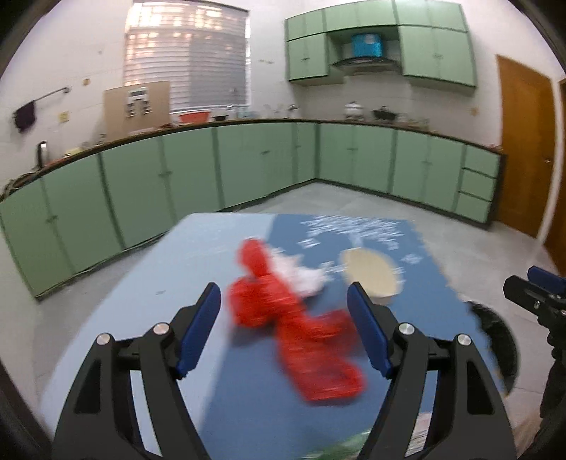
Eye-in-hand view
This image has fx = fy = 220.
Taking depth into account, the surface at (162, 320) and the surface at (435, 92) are 10 ft apart.
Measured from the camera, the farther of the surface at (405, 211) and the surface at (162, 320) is the surface at (405, 211).
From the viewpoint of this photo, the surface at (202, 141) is 5 ft away.
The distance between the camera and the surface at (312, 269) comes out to 1 ft.
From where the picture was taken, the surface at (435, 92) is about 5 ft away.
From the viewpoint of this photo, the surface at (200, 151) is 5 ft away.
